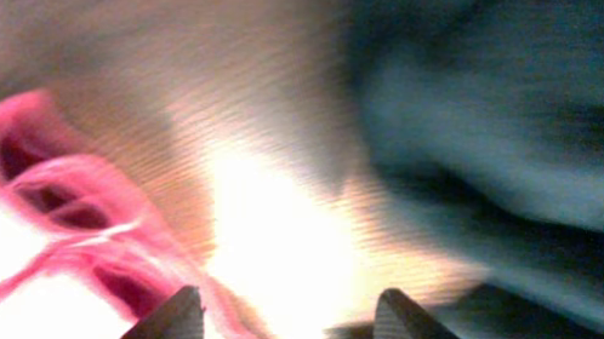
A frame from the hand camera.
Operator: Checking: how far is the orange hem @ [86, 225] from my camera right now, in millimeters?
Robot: Around 145 mm
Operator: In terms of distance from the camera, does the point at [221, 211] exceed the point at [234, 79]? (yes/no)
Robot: Yes
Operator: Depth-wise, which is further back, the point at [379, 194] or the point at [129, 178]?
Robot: The point at [129, 178]
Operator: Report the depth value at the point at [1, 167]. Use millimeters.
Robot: Around 143 mm
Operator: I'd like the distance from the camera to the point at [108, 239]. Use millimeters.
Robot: Around 147 mm
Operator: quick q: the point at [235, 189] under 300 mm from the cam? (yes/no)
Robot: Yes
